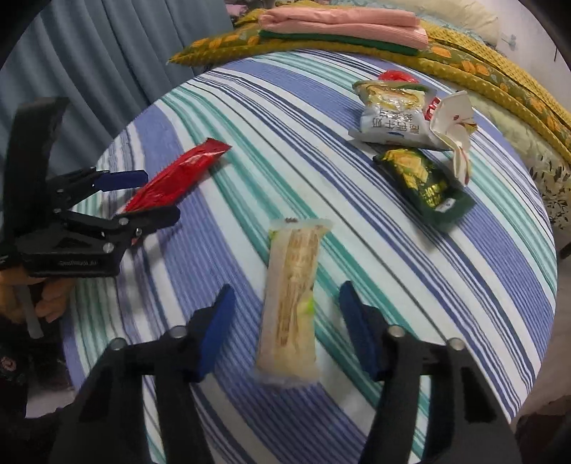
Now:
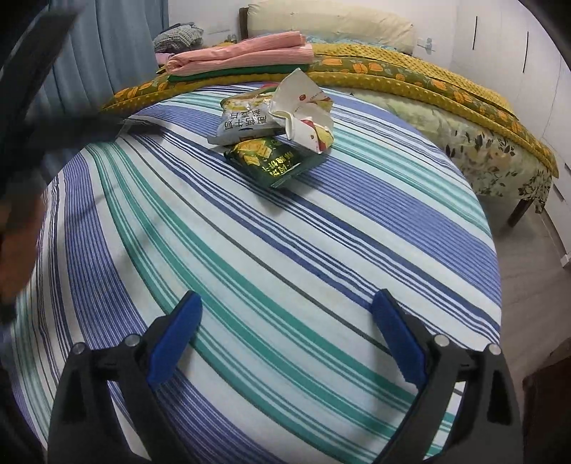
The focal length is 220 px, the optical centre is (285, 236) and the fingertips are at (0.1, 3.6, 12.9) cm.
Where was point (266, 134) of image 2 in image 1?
[414, 145]
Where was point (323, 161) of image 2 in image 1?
[470, 201]
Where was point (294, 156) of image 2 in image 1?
[447, 187]
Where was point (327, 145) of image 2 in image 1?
[469, 177]
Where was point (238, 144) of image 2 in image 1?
[390, 152]
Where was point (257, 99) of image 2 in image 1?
[406, 99]
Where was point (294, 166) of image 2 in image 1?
[451, 203]
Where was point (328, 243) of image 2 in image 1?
[464, 289]
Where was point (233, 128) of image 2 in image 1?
[382, 128]
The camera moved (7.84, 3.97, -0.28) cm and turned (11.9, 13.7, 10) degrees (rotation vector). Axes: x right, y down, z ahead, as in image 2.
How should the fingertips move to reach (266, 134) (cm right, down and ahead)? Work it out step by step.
Match in image 1: (414, 145)
Lens distortion: too large to triangulate
Depth by eye ≈ 19.3 cm
Right of the camera ≈ -1.8 cm
Down from the camera ≈ -9.7 cm
From the fingertips = (right, down, depth) − fingertips = (-1.8, -9.7, 19.3) − (0.1, 3.6, 12.9) = (-1.9, -13.3, 6.4) cm
Between the fingers? no
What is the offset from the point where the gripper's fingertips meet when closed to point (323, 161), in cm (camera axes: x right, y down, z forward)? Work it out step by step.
Match in image 1: (470, 201)
Lens distortion: too large to triangulate
Depth by eye ≈ 16.5 cm
Right of the camera ≈ 3.0 cm
Down from the camera ≈ -5.9 cm
From the fingertips = (right, down, depth) − fingertips = (3.0, -5.9, 16.5) − (0.1, 3.6, 12.9) = (2.9, -9.5, 3.6) cm
Between the fingers? no
